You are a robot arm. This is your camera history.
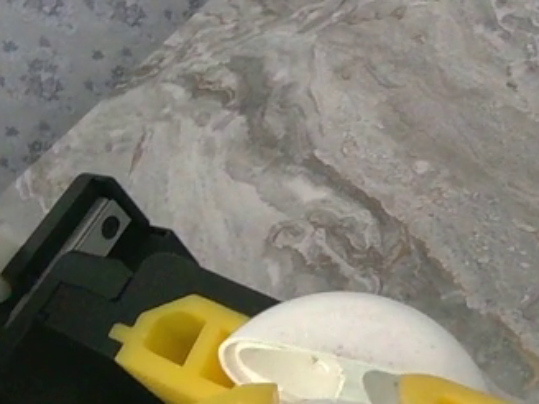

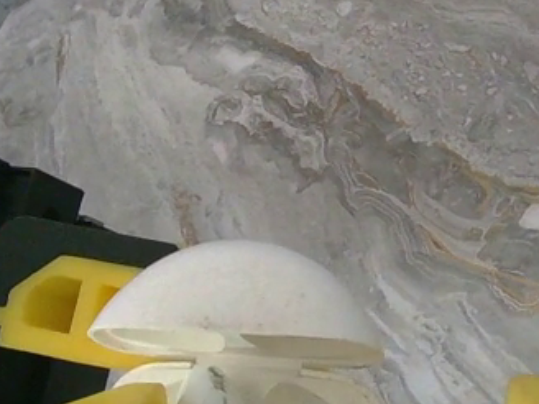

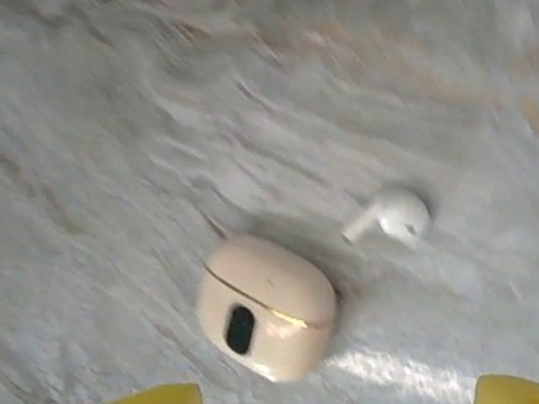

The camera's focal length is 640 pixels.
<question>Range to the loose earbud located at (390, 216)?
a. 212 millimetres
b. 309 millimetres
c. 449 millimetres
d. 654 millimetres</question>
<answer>a</answer>
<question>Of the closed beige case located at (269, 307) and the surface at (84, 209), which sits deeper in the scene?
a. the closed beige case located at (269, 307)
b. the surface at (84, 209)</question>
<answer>b</answer>
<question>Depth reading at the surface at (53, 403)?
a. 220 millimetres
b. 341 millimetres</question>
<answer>b</answer>
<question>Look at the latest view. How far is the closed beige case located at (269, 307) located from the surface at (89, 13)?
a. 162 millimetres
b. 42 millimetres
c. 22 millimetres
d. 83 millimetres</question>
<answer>a</answer>
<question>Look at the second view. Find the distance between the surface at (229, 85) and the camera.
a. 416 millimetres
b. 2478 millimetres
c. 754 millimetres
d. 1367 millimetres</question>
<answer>a</answer>
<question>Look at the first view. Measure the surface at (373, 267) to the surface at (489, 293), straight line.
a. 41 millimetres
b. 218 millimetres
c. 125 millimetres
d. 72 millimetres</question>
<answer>d</answer>
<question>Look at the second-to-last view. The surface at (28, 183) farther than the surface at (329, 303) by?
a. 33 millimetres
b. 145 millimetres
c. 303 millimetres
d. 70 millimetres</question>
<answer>d</answer>
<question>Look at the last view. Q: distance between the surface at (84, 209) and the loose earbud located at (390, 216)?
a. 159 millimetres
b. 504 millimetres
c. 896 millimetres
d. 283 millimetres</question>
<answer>a</answer>
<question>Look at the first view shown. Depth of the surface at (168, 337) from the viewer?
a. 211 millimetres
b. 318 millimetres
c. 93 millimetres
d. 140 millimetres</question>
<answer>d</answer>
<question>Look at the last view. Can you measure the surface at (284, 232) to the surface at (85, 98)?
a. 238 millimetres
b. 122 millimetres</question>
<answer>b</answer>
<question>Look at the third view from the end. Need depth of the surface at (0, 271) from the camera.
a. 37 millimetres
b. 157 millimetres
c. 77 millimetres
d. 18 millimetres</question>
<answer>b</answer>
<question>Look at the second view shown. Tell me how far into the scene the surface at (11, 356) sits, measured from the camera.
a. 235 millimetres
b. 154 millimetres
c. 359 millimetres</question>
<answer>b</answer>
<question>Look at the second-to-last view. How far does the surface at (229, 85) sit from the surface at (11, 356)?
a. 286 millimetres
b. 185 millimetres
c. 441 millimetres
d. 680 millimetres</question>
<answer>a</answer>
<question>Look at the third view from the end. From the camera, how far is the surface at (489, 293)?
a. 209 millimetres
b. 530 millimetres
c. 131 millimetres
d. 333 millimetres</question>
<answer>d</answer>
